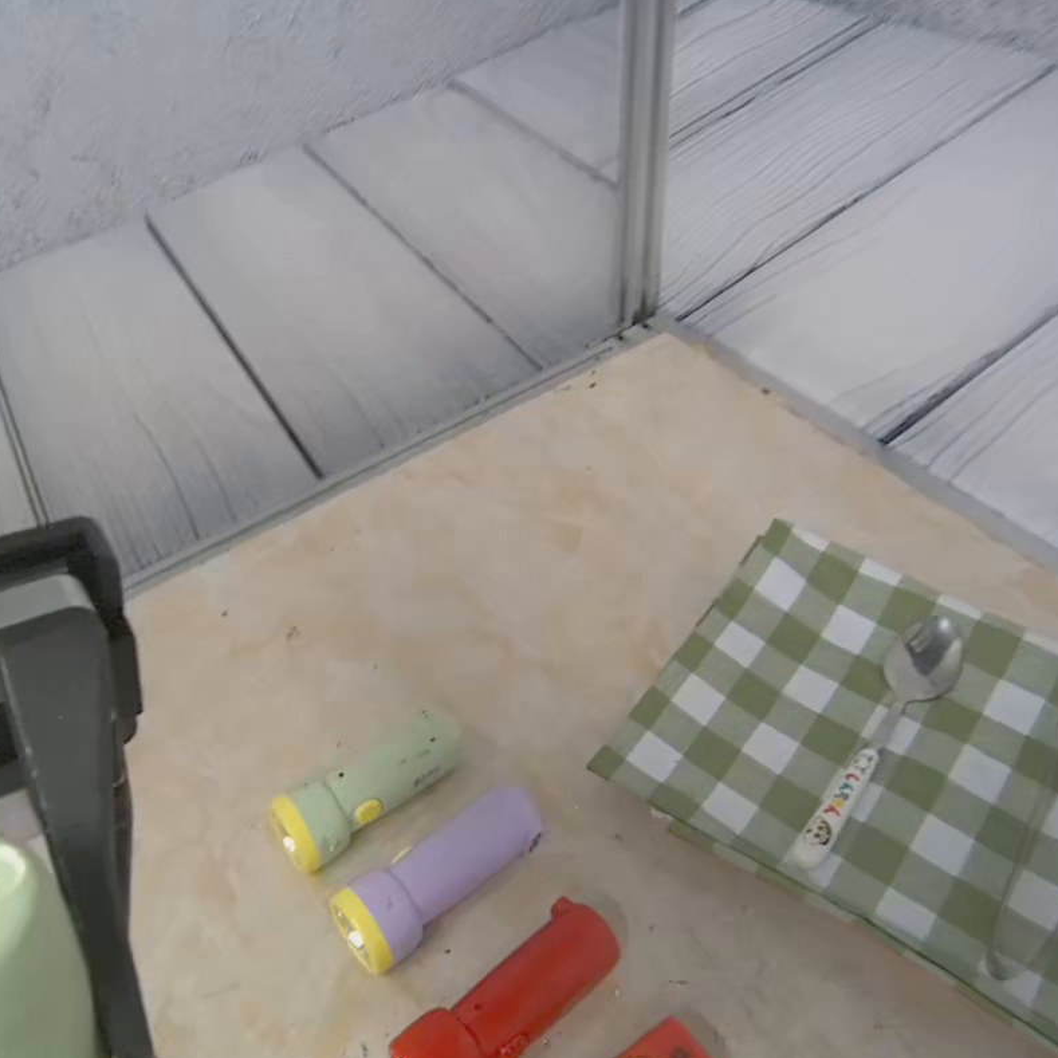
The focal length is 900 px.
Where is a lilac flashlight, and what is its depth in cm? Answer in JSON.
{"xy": [389, 905], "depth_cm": 45.7}
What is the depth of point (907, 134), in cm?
57.8
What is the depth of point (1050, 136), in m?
0.51
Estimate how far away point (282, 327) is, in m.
0.71
